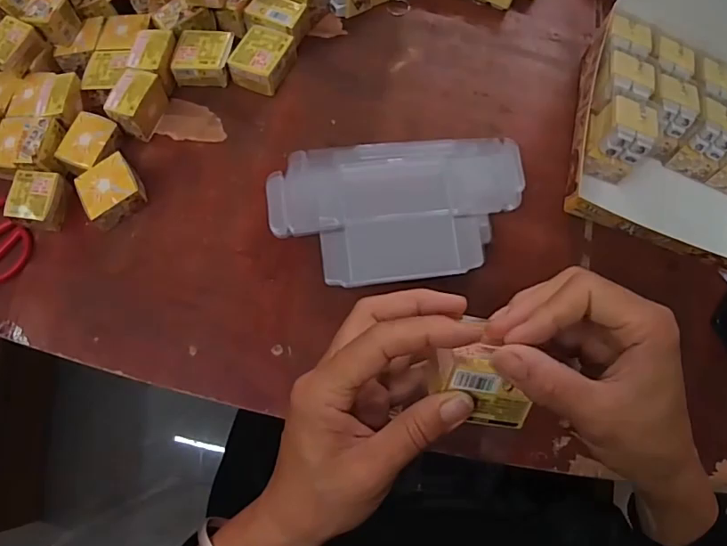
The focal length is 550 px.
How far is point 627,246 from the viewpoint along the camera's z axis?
47.3cm

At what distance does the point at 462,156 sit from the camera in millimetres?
441

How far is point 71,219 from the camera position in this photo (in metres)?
0.447

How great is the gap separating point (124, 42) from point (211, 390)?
1.113 feet

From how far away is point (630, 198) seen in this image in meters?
0.470

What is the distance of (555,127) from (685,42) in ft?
0.554

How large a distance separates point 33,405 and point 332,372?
1056 mm

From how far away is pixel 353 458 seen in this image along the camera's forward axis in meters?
0.248

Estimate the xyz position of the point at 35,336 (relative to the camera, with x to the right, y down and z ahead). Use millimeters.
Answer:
(-292, 51, 420)

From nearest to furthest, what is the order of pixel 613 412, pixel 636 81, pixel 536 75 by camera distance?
pixel 613 412 → pixel 636 81 → pixel 536 75

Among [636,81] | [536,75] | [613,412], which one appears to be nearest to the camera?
[613,412]

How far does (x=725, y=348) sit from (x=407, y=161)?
1.157ft

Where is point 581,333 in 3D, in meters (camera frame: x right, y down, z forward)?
(0.124, 0.033, 0.293)

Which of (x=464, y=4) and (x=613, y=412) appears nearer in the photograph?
(x=613, y=412)

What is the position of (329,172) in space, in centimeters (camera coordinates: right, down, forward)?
(-2.8, -8.1, 43.5)

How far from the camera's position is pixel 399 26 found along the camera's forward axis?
1.690 ft

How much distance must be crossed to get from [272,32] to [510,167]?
248 mm

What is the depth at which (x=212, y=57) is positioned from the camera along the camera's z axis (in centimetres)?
45.9

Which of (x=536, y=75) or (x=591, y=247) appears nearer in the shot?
(x=591, y=247)

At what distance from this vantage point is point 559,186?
482 millimetres

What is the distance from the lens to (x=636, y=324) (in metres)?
0.235

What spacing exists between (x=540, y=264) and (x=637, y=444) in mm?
243
